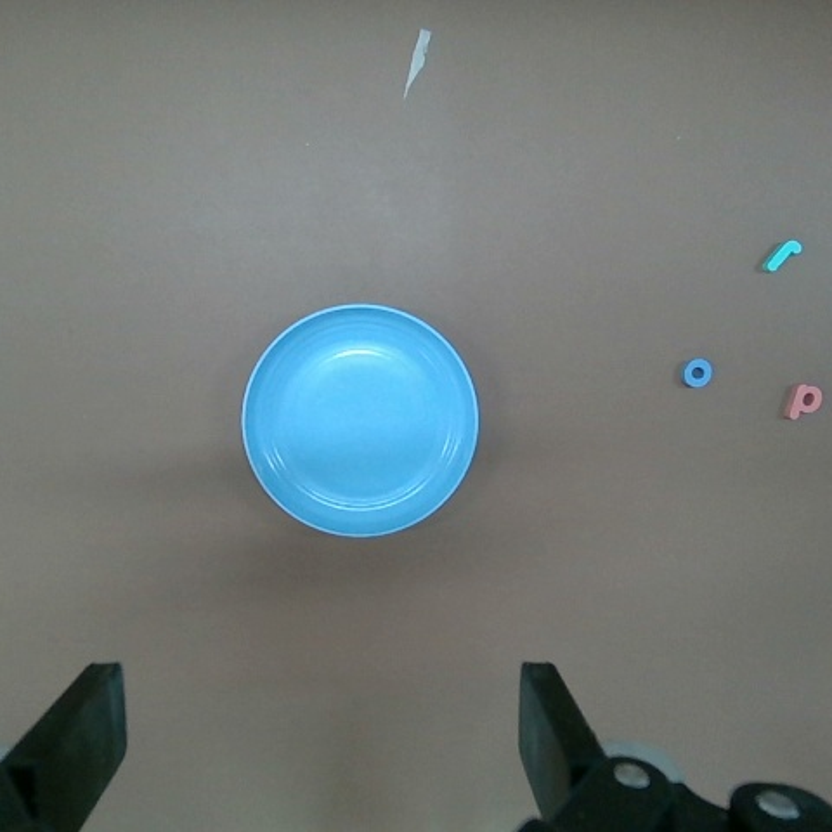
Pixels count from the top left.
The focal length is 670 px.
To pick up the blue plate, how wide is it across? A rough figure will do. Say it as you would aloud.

Twenty centimetres

